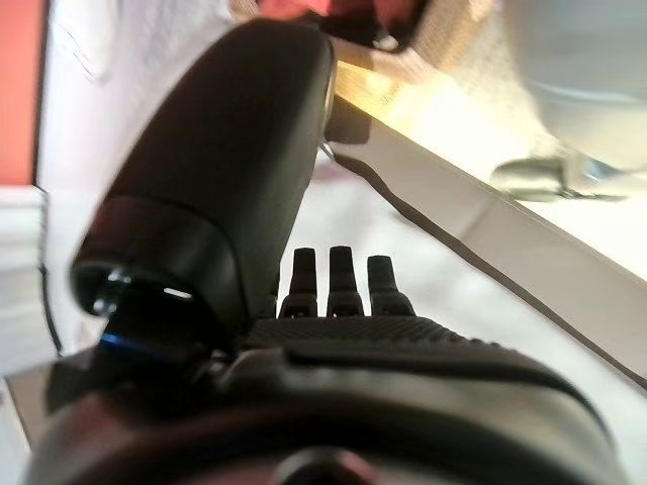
<question>Is the surface at (x=366, y=42) or the surface at (x=518, y=344) the nearer one?</question>
<answer>The surface at (x=518, y=344) sits closer.</answer>
<question>Is the surface at (x=347, y=19) or the surface at (x=595, y=310) the nearer one?</question>
<answer>The surface at (x=595, y=310) sits closer.</answer>
<question>What is the distance between the camera and the surface at (x=598, y=338)?</question>
<answer>It's 14.8 in away.</answer>
<question>How far would I have to move to get from the surface at (x=598, y=338) to the surface at (x=518, y=344) in a straight line?</question>
<answer>It comes to 5.7 in.</answer>
<question>What's the z-distance of the surface at (x=620, y=352) from the camera?</question>
<answer>Roughly 14.5 in.</answer>
<question>How far into the scene is the surface at (x=571, y=301), counting from the camera?</question>
<answer>Depth: 15.5 in.</answer>
<question>If you stretched a string from the surface at (x=571, y=301) straight to the surface at (x=347, y=19), how long would it be?</question>
<answer>About 22.2 in.</answer>
